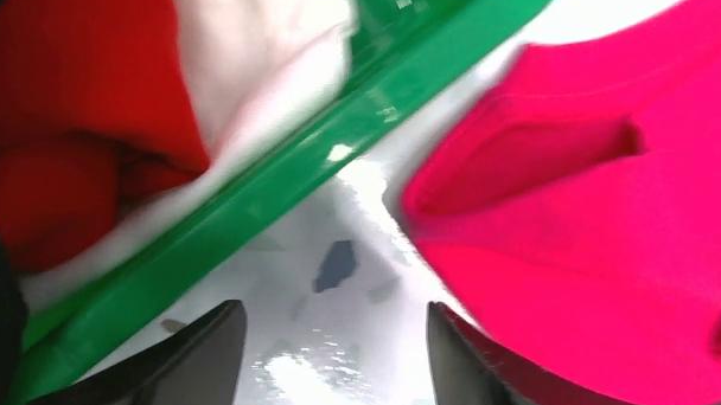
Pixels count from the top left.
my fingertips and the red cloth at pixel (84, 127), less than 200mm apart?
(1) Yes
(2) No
(1) Yes
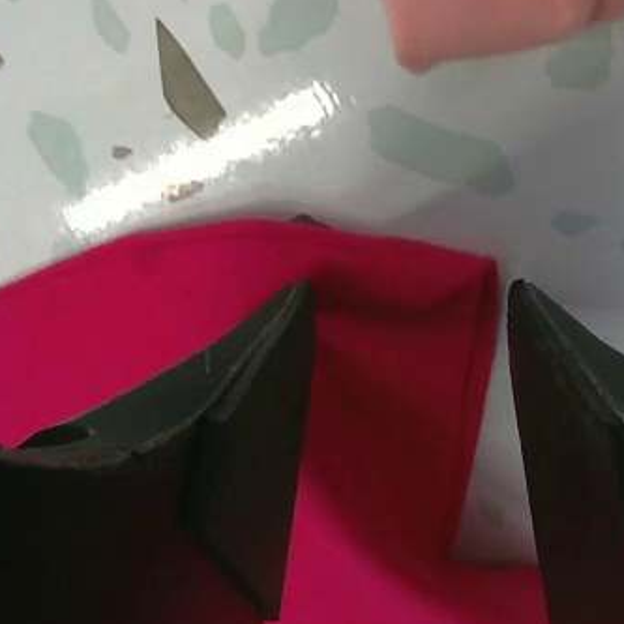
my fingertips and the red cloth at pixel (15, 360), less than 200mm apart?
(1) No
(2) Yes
(2) Yes
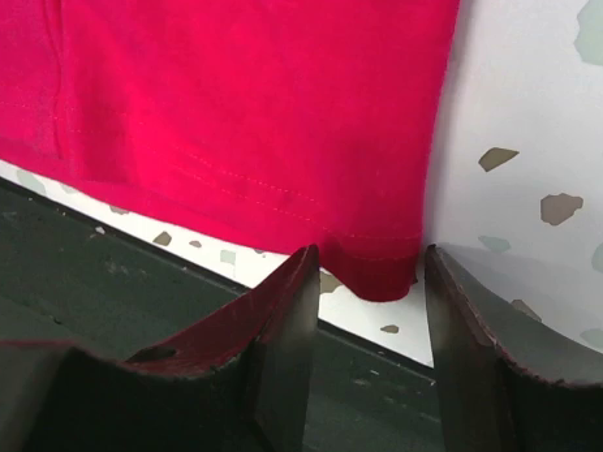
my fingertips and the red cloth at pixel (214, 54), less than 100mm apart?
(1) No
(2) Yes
(2) Yes
